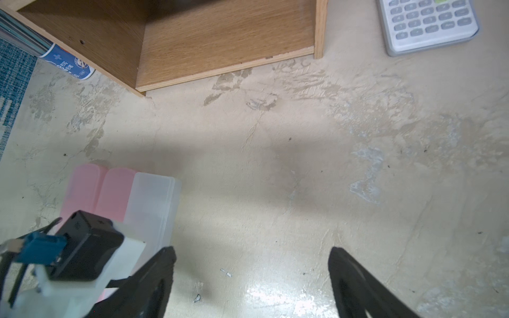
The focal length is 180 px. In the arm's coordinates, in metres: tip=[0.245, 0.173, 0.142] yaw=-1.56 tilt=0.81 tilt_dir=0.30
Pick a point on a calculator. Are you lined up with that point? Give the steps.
Calculator: pixel (423, 24)
Spot straight below the gripper: (284, 237)
Gap right in the picture ~ 0.175 m
Gap up in the picture ~ 0.223 m
Picture right, in the arm's axes = (cos(yaw), sin(yaw)) = (cos(-1.56), sin(-1.56)) = (0.011, -1.000)
Picture up, in the arm's axes = (-sin(yaw), cos(yaw)) = (1.000, 0.011)
Move = gap right * picture right + gap up * picture up = 0.175 * (0.011, -1.000) + 0.223 * (1.000, 0.011) = (0.225, -0.173) m
Goal = tip + move = (0.245, 0.173) + (0.225, -0.173) = (0.470, 0.000) m
Length of the move = sqrt(0.225**2 + (-0.173)**2) = 0.284 m
Lined up (within 0.02 m)? 0.284 >= 0.02, so no
